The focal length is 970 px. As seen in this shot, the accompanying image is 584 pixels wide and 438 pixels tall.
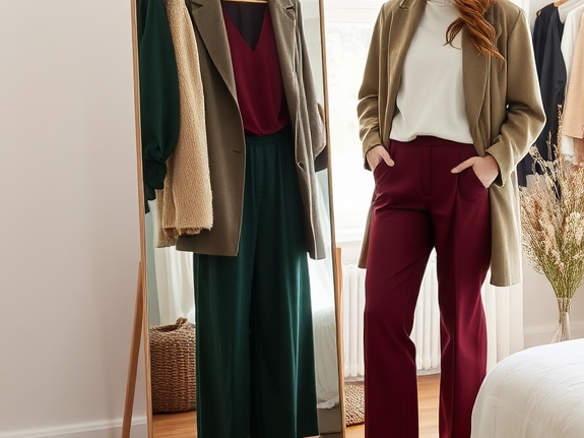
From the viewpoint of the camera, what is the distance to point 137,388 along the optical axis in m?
3.18

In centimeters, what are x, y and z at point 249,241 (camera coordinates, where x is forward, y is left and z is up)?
(285, 12, -6)

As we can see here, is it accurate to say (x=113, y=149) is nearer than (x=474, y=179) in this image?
No

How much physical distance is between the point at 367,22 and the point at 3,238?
1.64m

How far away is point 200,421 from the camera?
2.89 metres

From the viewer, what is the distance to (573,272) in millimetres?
3457

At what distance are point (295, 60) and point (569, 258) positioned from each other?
1280mm

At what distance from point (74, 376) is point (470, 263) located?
133cm

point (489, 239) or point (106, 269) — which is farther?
point (106, 269)

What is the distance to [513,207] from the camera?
104 inches

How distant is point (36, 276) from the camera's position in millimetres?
3046

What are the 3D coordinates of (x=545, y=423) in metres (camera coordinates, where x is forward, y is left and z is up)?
(1.82, -0.47, -0.38)

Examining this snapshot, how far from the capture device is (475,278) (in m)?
2.61

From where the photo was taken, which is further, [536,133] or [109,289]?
[109,289]

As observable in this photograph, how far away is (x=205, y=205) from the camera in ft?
9.00

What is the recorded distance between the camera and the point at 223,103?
2786mm

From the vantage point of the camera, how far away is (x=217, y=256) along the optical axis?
2.83 metres

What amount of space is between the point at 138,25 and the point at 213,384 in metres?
1.06

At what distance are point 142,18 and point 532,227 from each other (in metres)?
1.66

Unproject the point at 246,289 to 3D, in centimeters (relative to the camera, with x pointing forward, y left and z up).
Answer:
(286, 13, -20)

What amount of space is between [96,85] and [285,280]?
0.86 meters
